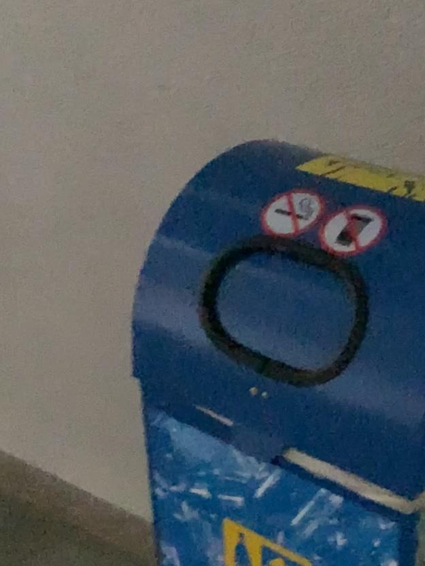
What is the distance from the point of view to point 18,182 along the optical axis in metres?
2.13

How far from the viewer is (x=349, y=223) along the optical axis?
3.52 feet

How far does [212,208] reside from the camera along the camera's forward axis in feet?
3.80

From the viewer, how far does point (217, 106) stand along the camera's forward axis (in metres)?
1.73

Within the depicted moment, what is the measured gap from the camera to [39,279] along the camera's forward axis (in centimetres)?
221

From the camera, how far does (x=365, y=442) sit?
3.28 ft

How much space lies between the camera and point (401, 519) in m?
1.01

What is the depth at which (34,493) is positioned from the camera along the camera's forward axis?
2475mm

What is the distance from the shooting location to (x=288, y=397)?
1057mm
